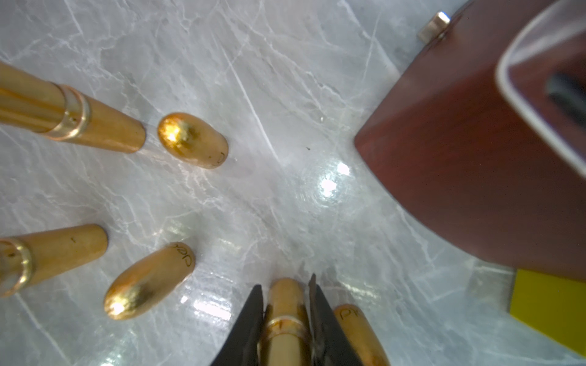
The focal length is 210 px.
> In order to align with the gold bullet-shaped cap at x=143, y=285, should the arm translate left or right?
Left
